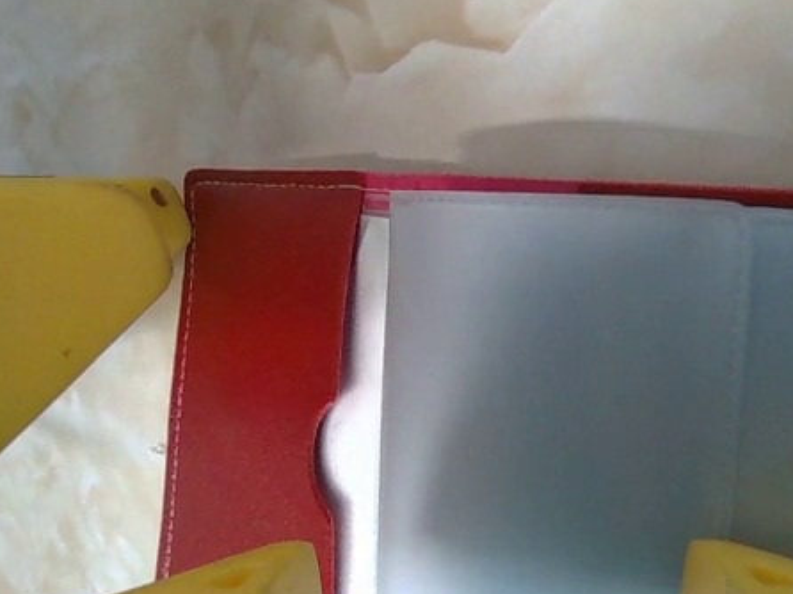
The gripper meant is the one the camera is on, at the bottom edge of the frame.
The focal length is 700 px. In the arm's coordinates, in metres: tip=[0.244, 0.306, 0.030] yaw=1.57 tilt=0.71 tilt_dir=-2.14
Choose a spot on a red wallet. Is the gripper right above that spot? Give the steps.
Red wallet: at (258, 365)
Where the gripper would land: (519, 564)
Offset right in the picture: about -0.069 m
Offset up in the picture: about 0.020 m
Picture right, in the arm's axes = (cos(yaw), sin(yaw)) = (cos(1.57), sin(1.57)) = (0.001, 1.000)
Picture up, in the arm's axes = (-sin(yaw), cos(yaw)) = (-1.000, 0.001)
Move = offset right * picture right + offset up * picture up = -0.069 * (0.001, 1.000) + 0.020 * (-1.000, 0.001) = (-0.020, -0.069) m
Target = tip + move = (0.244, 0.306) + (-0.020, -0.069) = (0.224, 0.237) m
Distance to move = sqrt((-0.020)^2 + (-0.069)^2) = 0.072 m
Lined up (within 0.02 m)? 0.072 >= 0.02, so no
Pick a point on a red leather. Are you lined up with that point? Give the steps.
Red leather: at (274, 233)
Where the gripper would land: (519, 564)
Offset right in the picture: about -0.064 m
Offset up in the picture: about 0.046 m
Picture right, in the arm's axes = (cos(yaw), sin(yaw)) = (cos(1.57), sin(1.57)) = (0.001, 1.000)
Picture up, in the arm's axes = (-sin(yaw), cos(yaw)) = (-1.000, 0.001)
Move = offset right * picture right + offset up * picture up = -0.064 * (0.001, 1.000) + 0.046 * (-1.000, 0.001) = (-0.046, -0.064) m
Target = tip + move = (0.244, 0.306) + (-0.046, -0.064) = (0.198, 0.242) m
Distance to move = sqrt((-0.046)^2 + (-0.064)^2) = 0.079 m
Lined up (within 0.02 m)? 0.079 >= 0.02, so no
